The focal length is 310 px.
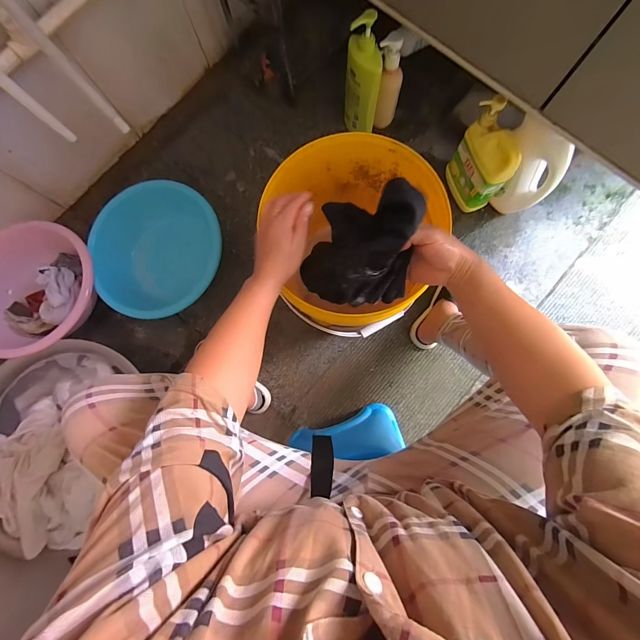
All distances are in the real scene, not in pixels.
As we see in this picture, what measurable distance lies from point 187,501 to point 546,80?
85.9 centimetres

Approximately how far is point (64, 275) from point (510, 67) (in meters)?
1.101

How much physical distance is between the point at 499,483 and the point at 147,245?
2.786 ft

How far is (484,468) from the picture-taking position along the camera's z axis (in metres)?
0.392

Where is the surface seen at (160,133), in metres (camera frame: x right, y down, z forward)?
(-0.477, -0.555, 0.929)

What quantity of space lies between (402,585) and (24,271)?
1.086 m

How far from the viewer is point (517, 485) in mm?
378

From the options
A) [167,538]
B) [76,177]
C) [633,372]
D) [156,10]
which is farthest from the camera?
[76,177]

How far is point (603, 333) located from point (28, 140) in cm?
113.5

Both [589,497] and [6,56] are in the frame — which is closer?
[589,497]

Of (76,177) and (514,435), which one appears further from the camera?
(76,177)

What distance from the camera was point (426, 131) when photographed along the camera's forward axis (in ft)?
2.944

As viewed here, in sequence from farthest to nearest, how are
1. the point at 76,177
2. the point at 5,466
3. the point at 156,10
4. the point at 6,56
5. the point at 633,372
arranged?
the point at 76,177 → the point at 156,10 → the point at 5,466 → the point at 6,56 → the point at 633,372

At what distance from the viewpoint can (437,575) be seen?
0.206 m

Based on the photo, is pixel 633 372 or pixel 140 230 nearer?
pixel 633 372

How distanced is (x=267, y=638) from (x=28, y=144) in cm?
101.4

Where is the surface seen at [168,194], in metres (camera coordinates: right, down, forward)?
(-0.356, -0.295, 0.734)

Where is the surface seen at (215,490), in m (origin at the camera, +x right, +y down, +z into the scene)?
(-0.087, 0.142, 0.260)

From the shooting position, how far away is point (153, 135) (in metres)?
0.927

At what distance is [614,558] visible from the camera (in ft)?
0.626

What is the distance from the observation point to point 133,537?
20.4 cm

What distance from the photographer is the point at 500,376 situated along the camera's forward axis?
36.2 cm

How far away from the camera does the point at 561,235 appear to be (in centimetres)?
83.9
